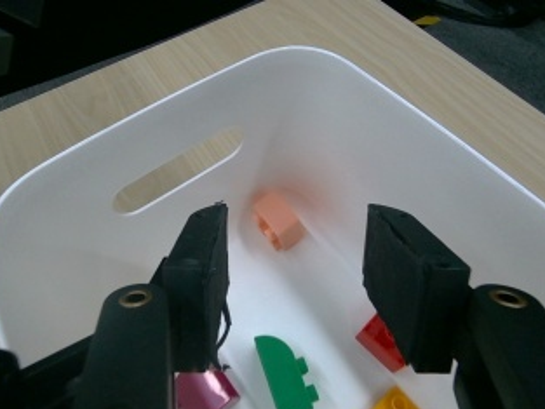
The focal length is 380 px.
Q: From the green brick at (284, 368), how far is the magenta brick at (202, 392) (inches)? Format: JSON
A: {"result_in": 2.0}
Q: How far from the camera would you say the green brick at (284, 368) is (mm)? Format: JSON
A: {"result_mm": 226}
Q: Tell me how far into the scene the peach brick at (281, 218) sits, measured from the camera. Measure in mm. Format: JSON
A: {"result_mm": 268}
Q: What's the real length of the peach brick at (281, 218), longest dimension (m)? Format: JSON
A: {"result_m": 0.047}
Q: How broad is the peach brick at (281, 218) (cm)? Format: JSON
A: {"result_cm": 2.6}
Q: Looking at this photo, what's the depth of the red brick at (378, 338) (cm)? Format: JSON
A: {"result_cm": 23.1}
